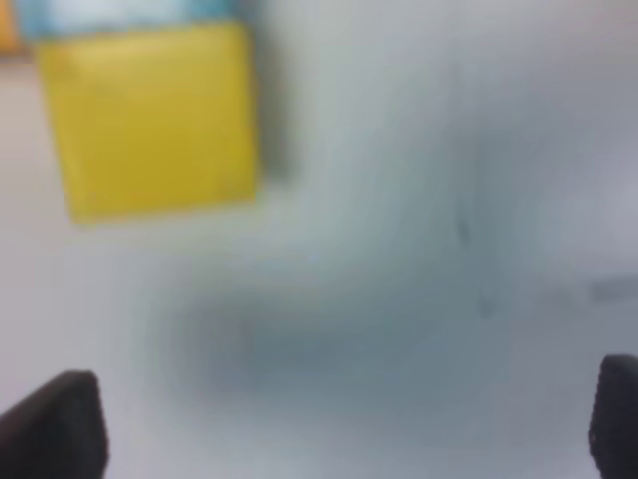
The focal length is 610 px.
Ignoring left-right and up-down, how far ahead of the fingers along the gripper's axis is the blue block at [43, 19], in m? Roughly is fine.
Roughly 0.03 m
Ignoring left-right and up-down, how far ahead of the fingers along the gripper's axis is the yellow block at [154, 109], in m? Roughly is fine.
Roughly 0.03 m
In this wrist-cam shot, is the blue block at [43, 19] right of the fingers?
No
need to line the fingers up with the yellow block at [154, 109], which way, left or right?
Left
